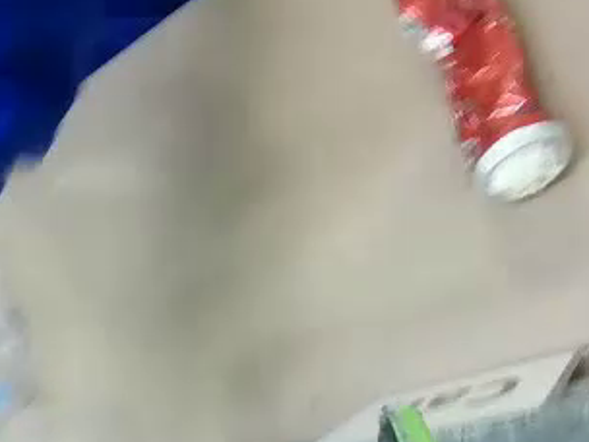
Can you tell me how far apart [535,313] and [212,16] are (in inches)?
12.16

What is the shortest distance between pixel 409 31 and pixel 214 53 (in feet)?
0.584

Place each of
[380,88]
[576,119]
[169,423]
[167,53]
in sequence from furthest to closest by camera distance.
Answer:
[167,53] → [169,423] → [380,88] → [576,119]

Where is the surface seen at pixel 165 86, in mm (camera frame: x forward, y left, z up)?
(512, 94, 101)

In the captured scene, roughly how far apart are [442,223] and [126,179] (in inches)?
10.46

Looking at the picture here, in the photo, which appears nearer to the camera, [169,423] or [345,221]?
[345,221]

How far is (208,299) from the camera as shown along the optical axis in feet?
1.481

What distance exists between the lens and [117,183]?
0.534m

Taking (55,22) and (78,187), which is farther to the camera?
(78,187)

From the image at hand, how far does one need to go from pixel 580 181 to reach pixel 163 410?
305 millimetres

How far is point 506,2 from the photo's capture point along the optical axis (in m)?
0.349

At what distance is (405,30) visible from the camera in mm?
387

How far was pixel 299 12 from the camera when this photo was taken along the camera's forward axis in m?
0.439

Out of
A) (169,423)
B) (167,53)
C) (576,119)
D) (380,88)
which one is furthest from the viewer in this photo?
(167,53)

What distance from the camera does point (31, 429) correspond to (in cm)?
55.8

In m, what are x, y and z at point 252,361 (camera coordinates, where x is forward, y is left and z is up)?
(0.420, 0.024, -0.085)

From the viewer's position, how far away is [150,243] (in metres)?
0.495

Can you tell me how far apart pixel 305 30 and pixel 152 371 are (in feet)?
0.827

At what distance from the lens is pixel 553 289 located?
315mm

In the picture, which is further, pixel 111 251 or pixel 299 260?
pixel 111 251

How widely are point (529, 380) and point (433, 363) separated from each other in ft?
0.249

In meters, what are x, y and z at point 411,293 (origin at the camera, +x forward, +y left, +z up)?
(0.362, -0.062, -0.037)

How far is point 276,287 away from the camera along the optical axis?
41.8cm
